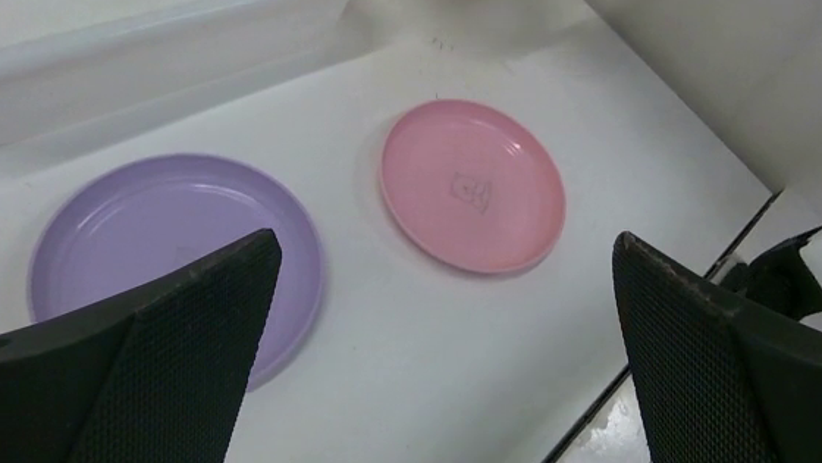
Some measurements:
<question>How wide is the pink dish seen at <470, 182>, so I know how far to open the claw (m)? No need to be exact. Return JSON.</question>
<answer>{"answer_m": 0.20}</answer>
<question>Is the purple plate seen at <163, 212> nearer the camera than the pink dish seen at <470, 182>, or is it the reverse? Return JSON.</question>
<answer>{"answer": "purple plate"}</answer>
